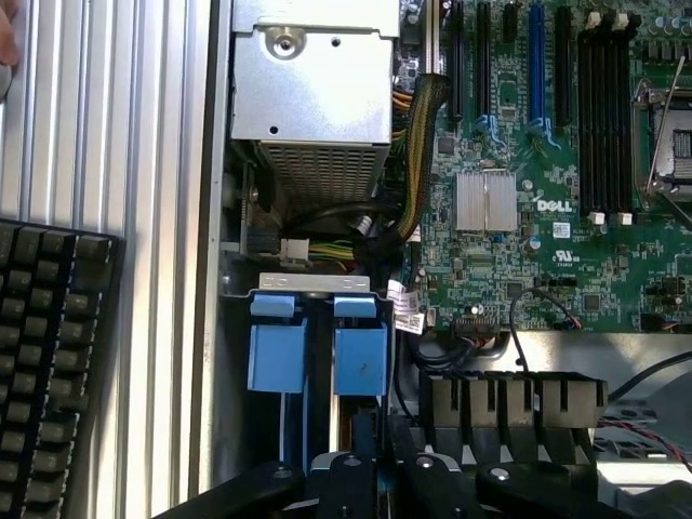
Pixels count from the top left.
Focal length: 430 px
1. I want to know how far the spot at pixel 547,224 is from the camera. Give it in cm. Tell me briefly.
About 31.1 centimetres from the camera.
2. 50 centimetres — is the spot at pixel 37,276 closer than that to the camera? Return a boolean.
True
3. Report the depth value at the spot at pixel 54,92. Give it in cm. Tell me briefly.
33.0 centimetres, roughly.
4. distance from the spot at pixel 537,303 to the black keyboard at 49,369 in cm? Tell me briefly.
34.3 centimetres or so.
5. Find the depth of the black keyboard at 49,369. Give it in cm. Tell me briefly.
Estimated at 28.4 centimetres.
